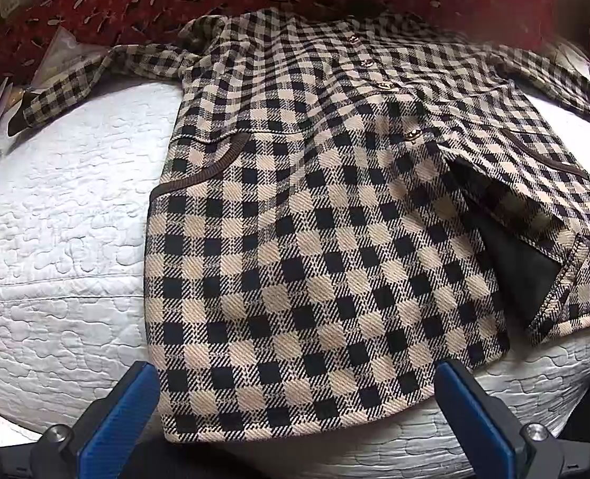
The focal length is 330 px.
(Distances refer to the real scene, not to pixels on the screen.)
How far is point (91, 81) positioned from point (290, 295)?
1.421 ft

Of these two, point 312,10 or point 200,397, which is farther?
point 312,10

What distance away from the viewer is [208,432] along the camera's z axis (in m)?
0.13

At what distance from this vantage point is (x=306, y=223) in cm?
18.5

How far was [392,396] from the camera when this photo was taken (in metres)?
0.14

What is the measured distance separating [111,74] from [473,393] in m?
0.53

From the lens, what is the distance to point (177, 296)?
16.5cm

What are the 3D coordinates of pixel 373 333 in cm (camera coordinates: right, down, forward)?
(4.0, 4.7, 15.6)

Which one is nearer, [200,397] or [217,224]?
[200,397]

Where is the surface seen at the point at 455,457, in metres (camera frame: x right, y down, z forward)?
(0.101, 0.133, 0.152)

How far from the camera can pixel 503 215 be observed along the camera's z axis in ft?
0.61

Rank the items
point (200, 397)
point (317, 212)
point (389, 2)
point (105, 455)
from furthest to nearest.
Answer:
point (389, 2), point (317, 212), point (200, 397), point (105, 455)

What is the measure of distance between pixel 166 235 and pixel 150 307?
0.148ft

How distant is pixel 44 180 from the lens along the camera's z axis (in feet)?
0.91

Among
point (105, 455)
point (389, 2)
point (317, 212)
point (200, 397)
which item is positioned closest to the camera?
point (105, 455)

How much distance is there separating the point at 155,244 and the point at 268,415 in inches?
4.42

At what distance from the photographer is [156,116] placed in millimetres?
307

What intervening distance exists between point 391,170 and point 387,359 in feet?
0.41

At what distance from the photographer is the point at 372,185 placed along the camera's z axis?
206mm

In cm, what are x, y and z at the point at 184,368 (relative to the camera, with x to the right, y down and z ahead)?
(-5.4, 6.2, 14.4)

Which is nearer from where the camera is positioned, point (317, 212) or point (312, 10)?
point (317, 212)

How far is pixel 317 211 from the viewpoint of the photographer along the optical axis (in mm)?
190

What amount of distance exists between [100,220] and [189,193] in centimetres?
10.1
